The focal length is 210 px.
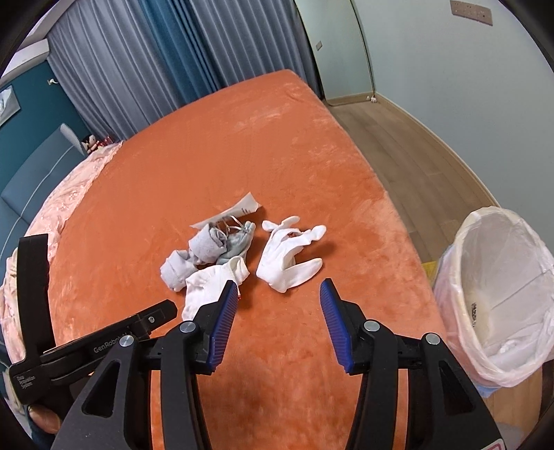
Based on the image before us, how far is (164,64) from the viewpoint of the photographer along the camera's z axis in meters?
1.204

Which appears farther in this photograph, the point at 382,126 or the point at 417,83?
the point at 382,126

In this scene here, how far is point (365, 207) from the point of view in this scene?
0.303 meters

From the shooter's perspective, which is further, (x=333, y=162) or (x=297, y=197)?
(x=333, y=162)

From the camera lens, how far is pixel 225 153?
52.5 centimetres

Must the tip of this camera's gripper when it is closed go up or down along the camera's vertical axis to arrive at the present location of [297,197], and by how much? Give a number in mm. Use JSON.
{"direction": "up", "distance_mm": 95}

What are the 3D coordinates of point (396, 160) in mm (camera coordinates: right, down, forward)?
(660, -405, 1023)

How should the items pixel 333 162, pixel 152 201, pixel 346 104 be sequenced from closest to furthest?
pixel 333 162
pixel 152 201
pixel 346 104

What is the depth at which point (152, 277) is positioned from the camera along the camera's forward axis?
0.342 meters

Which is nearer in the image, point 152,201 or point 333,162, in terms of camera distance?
point 333,162

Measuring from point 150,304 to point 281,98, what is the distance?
2.497 ft

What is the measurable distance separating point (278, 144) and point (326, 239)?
29.2 centimetres

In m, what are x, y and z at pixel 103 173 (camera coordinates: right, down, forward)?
(-1.143, -0.387, 1.022)

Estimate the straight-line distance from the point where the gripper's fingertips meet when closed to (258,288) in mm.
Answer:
151

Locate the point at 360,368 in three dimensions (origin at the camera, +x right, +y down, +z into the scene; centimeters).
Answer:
(3.1, 5.1, 6.4)

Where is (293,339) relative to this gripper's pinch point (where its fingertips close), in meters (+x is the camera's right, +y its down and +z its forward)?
(0.016, 0.083, 0.091)

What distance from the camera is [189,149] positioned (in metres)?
0.634

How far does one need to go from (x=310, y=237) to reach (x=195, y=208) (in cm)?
27.2

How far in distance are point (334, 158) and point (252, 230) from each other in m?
0.221

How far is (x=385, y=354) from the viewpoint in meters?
0.062

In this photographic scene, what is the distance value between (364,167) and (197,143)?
54.2 cm

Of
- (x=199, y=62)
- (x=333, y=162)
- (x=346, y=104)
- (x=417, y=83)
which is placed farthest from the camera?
(x=346, y=104)

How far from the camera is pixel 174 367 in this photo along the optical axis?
0.058 m

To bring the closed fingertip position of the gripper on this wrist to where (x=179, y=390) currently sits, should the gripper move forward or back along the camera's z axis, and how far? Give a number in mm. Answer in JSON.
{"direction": "back", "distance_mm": 80}

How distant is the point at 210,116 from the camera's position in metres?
0.800

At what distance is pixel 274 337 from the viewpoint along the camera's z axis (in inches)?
8.96

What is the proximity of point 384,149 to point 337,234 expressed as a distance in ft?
3.624
